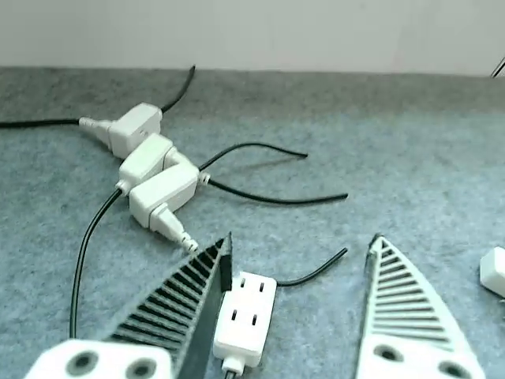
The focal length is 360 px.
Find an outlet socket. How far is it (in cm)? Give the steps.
Location: (243, 312)
Edge pixels: (235, 355), (255, 274)
Size in pixels = √((255 - 235)² + (355 - 274)²) = 83 px
Real size ≈ 4.8 cm
Distance from the camera = focal length × real size / size in pixels = 360 × 4.8 / 83 = 20.8 cm
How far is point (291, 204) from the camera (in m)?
0.300
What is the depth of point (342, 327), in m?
0.232
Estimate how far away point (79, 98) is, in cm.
35.4
